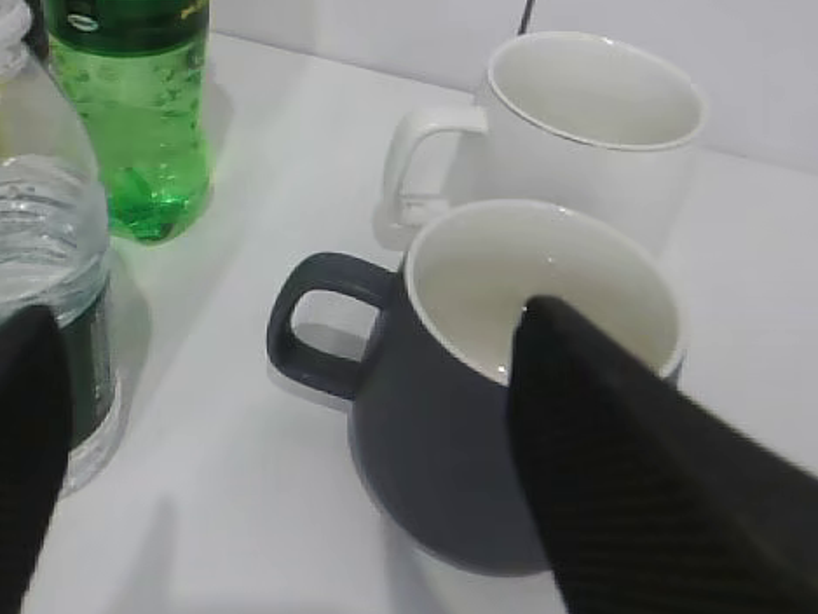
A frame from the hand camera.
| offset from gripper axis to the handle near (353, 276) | right: 2 cm; down: 6 cm |
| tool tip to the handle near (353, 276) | 14 cm |
